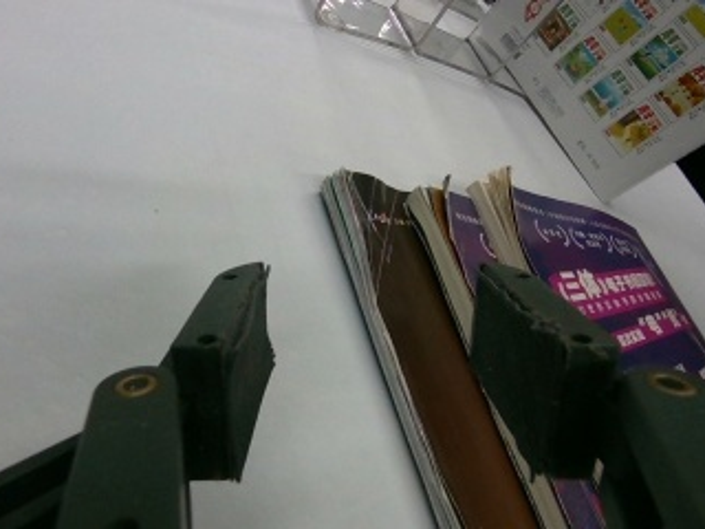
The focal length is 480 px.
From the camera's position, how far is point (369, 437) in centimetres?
16.0

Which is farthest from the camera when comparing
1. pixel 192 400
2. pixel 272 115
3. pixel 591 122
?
pixel 591 122

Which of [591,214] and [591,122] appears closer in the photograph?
[591,214]

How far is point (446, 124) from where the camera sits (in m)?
0.309

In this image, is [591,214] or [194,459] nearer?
[194,459]

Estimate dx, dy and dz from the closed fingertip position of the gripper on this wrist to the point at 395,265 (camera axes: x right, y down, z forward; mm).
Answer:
(13, -7, 86)

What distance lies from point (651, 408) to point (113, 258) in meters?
0.140

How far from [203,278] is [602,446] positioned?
0.404ft

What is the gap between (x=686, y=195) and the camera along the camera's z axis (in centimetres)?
52.7

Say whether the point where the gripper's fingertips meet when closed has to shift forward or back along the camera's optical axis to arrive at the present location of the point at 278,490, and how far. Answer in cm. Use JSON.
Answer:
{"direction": "forward", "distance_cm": 2.1}

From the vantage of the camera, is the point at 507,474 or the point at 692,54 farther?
the point at 692,54

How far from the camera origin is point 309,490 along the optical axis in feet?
0.459

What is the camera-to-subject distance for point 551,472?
0.078m

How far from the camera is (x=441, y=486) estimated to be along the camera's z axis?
154 mm

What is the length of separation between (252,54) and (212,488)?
0.659 feet

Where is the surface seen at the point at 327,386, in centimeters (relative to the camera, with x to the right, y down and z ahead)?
(-0.9, 4.1, 16.2)

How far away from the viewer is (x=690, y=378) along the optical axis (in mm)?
69

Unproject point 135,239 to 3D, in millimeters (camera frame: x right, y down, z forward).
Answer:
(-70, -8, 151)

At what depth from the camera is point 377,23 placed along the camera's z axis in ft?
1.063

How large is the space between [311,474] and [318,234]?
3.64 inches

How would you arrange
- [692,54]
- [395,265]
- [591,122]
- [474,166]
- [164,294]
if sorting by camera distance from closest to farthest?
[164,294] < [395,265] < [474,166] < [692,54] < [591,122]

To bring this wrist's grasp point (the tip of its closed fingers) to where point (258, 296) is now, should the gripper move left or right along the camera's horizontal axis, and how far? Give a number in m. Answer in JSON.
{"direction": "left", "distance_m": 0.023}

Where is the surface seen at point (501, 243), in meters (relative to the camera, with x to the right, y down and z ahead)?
(0.071, -0.010, 0.232)

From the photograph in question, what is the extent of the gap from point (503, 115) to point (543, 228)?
144 millimetres

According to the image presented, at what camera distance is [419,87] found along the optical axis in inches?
12.50

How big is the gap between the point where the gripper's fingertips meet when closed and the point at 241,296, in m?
0.037

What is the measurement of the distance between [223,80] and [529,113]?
0.912 feet
